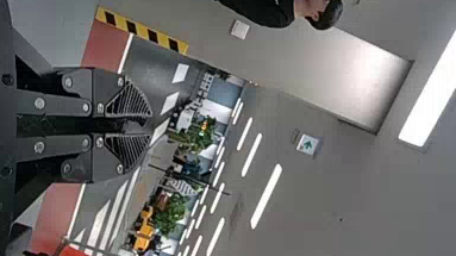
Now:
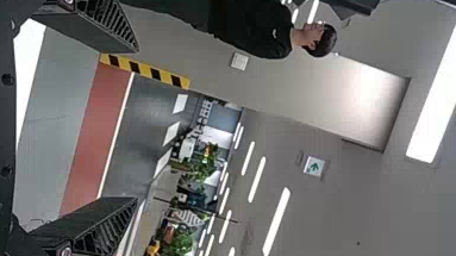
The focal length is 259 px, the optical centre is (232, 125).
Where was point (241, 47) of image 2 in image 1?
[241, 12]
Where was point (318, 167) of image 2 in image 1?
[311, 145]
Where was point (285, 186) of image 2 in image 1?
[277, 162]
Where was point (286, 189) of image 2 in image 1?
[278, 166]
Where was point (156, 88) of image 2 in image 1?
[156, 56]
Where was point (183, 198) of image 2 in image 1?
[179, 168]
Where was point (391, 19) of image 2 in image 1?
out of view
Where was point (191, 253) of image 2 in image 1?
[182, 220]
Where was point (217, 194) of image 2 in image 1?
[212, 167]
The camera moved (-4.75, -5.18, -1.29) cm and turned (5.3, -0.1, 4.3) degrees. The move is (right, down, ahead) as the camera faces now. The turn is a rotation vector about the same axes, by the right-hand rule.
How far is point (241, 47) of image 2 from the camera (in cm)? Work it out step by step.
Match in image 1: (241, 12)
Lens distortion: small
Without the rotation = (241, 12) rotated by (-5.3, 0.1, -4.3) degrees = (234, 39)
Disparity in y = 39 − 47 = -8 px, too small to triangulate
Estimated depth ≈ 176.6 cm
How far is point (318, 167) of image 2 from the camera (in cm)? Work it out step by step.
Match in image 1: (311, 145)
Lens distortion: small
Without the rotation = (311, 145) rotated by (-5.3, 0.1, -4.3) degrees = (315, 163)
Disparity in y = 163 − 167 = -4 px, too small to triangulate
Estimated depth ≈ 331.3 cm
